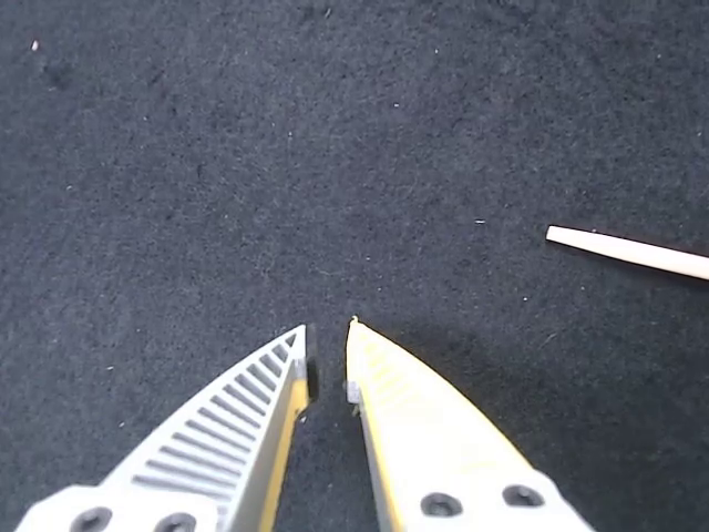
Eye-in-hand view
- At what distance from the camera does the spot at pixel (596, 441) appear?
- 135 mm
- depth from camera for the spot at pixel (668, 246)
- 141 mm
- Estimate how far from the lens the spot at pixel (597, 425) is.
- 136 mm
- Find the depth of the spot at pixel (593, 438).
- 135 mm
